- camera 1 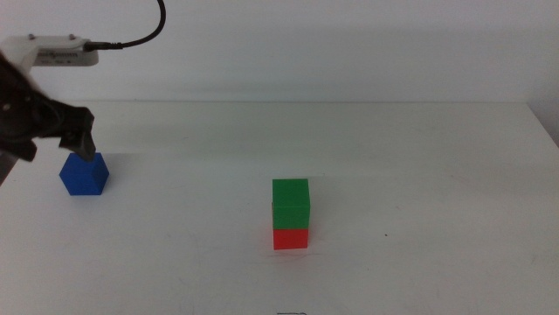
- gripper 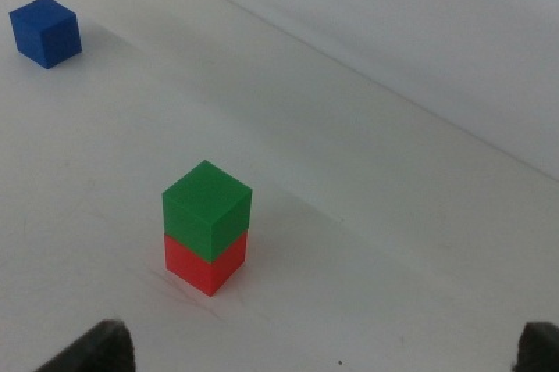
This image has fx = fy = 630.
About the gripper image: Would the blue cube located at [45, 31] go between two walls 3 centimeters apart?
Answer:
no
